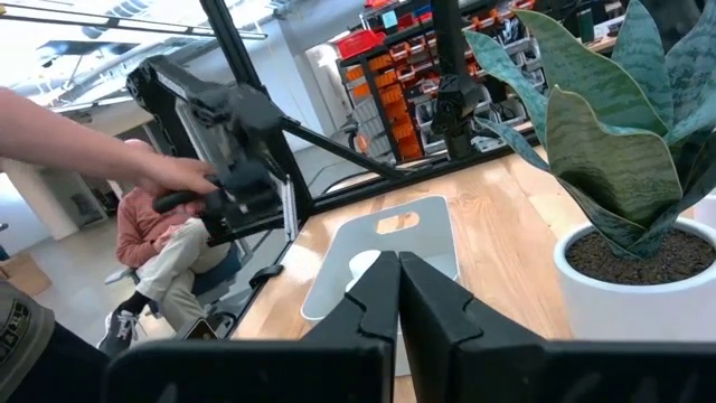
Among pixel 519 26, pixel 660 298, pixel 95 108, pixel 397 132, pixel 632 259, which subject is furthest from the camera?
pixel 95 108

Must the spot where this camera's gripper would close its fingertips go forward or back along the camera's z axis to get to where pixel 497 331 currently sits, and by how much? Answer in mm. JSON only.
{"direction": "back", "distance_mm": 50}

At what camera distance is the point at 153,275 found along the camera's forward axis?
1.52 meters

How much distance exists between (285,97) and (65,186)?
2757 millimetres

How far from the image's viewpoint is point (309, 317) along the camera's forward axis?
0.32 metres

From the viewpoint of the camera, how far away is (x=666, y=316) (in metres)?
0.21

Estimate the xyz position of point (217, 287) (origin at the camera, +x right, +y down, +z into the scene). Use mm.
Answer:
(-752, 440, 1901)

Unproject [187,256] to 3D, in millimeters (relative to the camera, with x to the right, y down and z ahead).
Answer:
(-785, 242, 1635)

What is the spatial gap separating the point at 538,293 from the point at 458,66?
459 mm

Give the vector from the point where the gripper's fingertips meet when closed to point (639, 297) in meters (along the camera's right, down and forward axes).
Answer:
(0.153, 0.036, 0.100)

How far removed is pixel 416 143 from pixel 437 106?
2103 mm

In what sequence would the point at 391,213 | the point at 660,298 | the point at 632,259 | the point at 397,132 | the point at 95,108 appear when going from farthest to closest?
the point at 95,108
the point at 397,132
the point at 391,213
the point at 632,259
the point at 660,298

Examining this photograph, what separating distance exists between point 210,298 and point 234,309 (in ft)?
5.25

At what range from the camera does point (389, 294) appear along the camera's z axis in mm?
75

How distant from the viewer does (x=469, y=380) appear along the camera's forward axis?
5.2 centimetres

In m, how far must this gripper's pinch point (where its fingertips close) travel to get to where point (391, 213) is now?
0.35

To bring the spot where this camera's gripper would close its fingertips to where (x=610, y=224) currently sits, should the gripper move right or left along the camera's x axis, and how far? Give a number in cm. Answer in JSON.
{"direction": "right", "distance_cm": 14.1}

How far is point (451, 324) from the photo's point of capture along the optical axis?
63 millimetres

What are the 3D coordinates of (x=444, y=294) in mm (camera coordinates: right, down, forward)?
(17, 19, 74)

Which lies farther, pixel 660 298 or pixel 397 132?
pixel 397 132

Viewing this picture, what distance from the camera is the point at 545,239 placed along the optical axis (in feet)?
1.40

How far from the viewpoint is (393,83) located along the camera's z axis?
265.7cm

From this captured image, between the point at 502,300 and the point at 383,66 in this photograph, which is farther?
the point at 383,66

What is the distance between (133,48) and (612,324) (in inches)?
214.41

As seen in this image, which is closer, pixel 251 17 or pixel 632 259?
pixel 632 259

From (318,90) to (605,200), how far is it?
487.1 cm

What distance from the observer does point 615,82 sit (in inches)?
6.92
